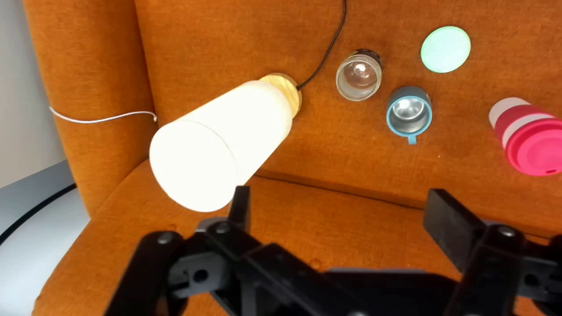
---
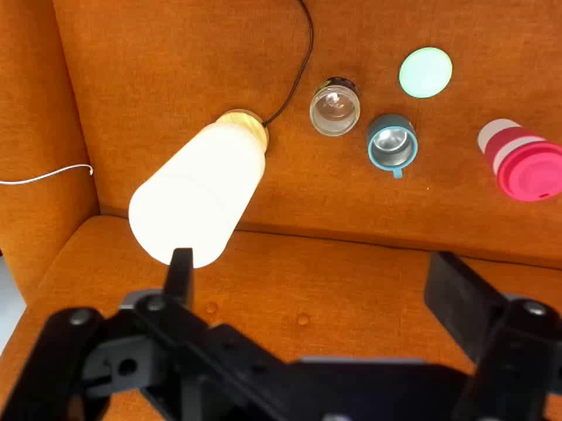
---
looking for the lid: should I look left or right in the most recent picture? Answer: right
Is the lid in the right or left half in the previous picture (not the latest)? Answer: right
